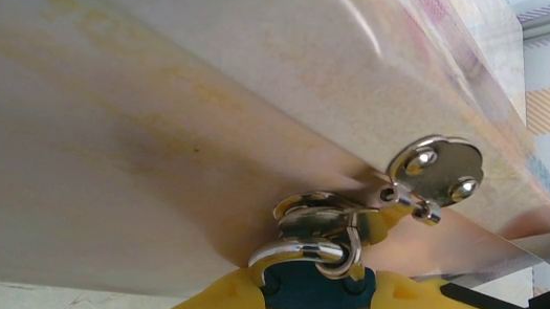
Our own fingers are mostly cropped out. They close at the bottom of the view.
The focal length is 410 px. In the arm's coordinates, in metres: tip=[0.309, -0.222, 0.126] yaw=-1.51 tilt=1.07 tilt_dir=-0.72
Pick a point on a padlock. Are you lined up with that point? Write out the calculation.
Padlock: at (313, 291)
Going straight down, the gripper lands at: (321, 298)
Gap right in the image: about -0.012 m
Gap up in the image: about 0.004 m
Image right, in the arm's axes = (cos(yaw), sin(yaw)) = (cos(-1.51), sin(-1.51)) = (0.061, -0.998)
Image up, in the arm's axes = (-sin(yaw), cos(yaw)) = (0.998, 0.061)
Move = gap right * image right + gap up * image up = -0.012 * (0.061, -0.998) + 0.004 * (0.998, 0.061) = (0.003, 0.012) m
Goal = tip + move = (0.309, -0.222) + (0.003, 0.012) = (0.312, -0.210) m
Length of the move = sqrt(0.003^2 + 0.012^2) = 0.012 m
Lined up (within 0.02 m)? 0.012 < 0.02, so yes
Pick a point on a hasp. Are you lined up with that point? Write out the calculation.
Hasp: at (439, 171)
Going straight down, the gripper lands at: (321, 298)
Gap right in the image: about -0.008 m, after correcting for the viewing angle (in raw pixels, the point is right of the landing spot)
Gap up in the image: about 0.026 m
Image right, in the arm's axes = (cos(yaw), sin(yaw)) = (cos(-1.51), sin(-1.51)) = (0.061, -0.998)
Image up, in the arm's axes = (-sin(yaw), cos(yaw)) = (0.998, 0.061)
Move = gap right * image right + gap up * image up = -0.008 * (0.061, -0.998) + 0.026 * (0.998, 0.061) = (0.025, 0.010) m
Goal = tip + move = (0.309, -0.222) + (0.025, 0.010) = (0.334, -0.212) m
Length of the move = sqrt(0.025^2 + 0.010^2) = 0.027 m
Lined up (within 0.02 m)? 0.027 >= 0.02, so no
